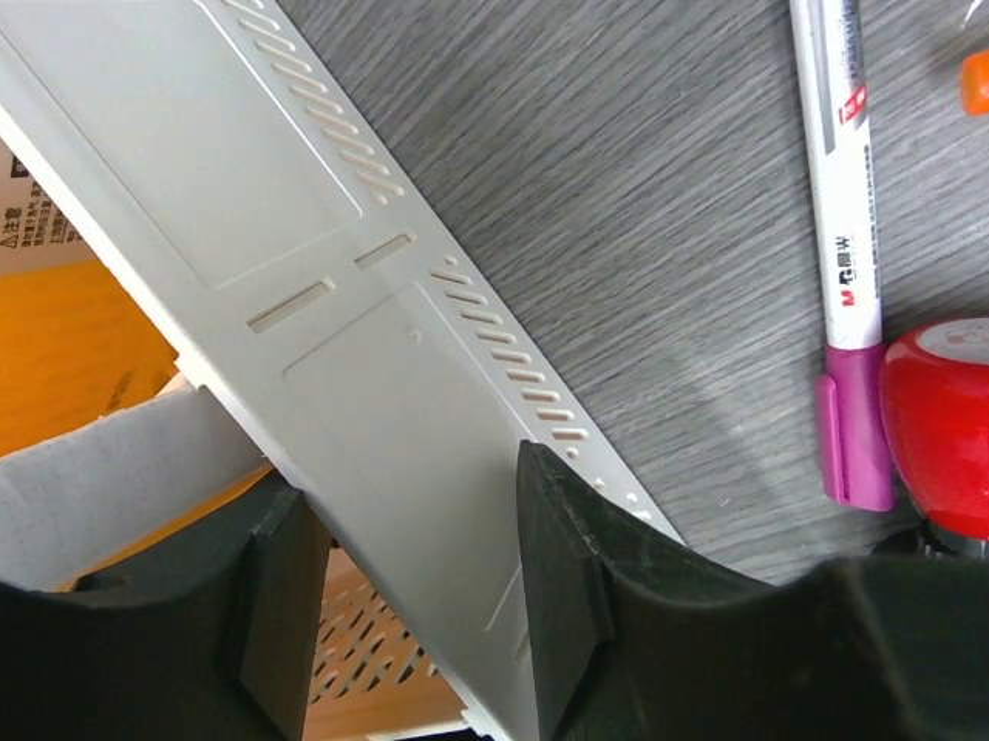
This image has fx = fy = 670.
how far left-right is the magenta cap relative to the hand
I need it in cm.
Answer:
Right by 9.7 centimeters.
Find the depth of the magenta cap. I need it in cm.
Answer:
14.6 centimeters.
